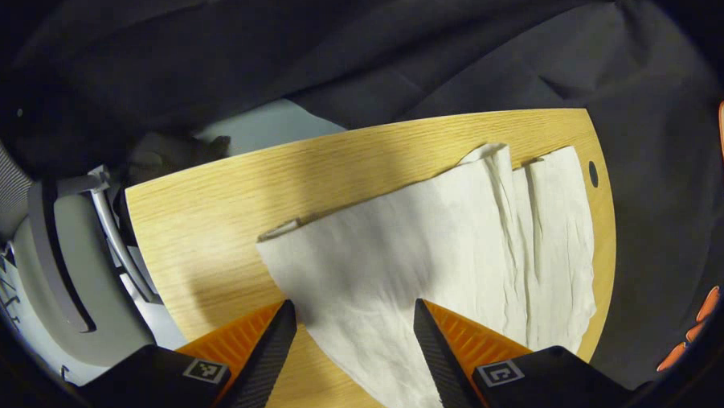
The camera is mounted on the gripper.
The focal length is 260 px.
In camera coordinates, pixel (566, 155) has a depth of 29.2 cm.
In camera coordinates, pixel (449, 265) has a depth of 19.5 cm.
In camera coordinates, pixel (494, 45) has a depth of 40.7 cm.
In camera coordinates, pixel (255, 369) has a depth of 7.2 cm.
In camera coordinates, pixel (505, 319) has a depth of 22.2 cm.
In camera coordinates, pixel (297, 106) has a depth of 82.9 cm.
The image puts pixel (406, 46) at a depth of 45.5 cm.
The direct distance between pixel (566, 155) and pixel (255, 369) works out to 44.0 cm.
